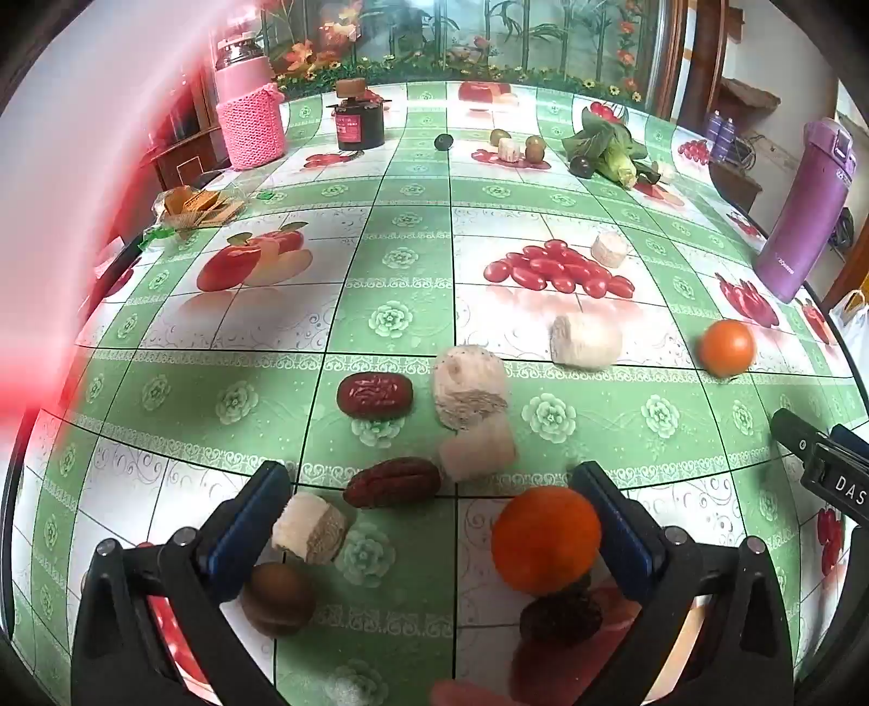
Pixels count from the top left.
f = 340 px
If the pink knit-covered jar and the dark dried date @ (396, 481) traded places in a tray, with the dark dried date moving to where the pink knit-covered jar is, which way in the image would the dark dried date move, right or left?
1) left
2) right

1

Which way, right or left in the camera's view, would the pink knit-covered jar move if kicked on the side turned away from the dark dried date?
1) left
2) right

2

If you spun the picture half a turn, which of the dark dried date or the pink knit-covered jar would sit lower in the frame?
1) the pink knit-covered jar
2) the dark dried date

1

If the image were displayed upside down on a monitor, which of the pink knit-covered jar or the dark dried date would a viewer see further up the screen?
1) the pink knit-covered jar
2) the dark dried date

2

